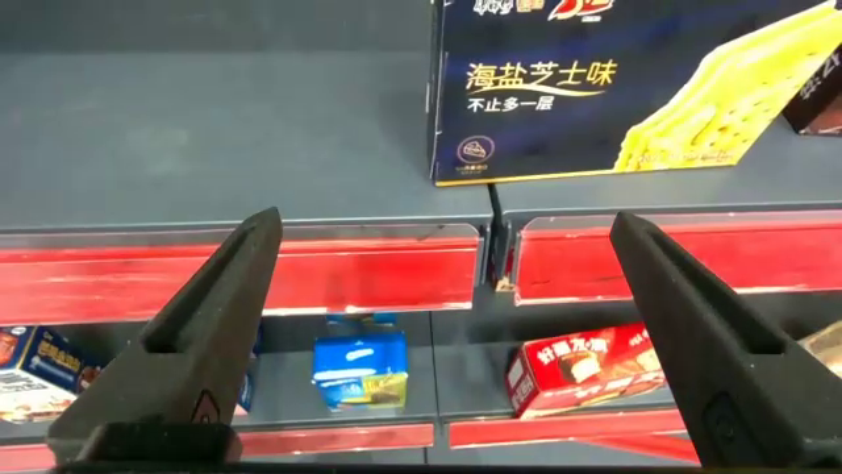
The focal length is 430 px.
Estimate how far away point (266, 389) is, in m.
0.51
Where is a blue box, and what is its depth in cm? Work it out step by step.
Pixel: (361, 362)
Edges: (312, 374), (406, 369)
Span in the image = √((406 - 312)² + (374 - 369)²) = 94 px
True span ≈ 9.3 cm
Depth = focal length · true span / span in the image = 430 · 9.3 / 94 = 42.5 cm
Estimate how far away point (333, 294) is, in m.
0.21
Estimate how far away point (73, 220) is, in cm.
19.7
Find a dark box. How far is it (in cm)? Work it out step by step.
Pixel: (586, 86)
Edges: (429, 92), (795, 92)
Span in the image = 795 - 429 = 366 px
True span ≈ 15.6 cm
Depth = focal length · true span / span in the image = 430 · 15.6 / 366 = 18.3 cm
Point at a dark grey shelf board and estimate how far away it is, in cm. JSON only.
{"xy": [212, 111], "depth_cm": 24.1}
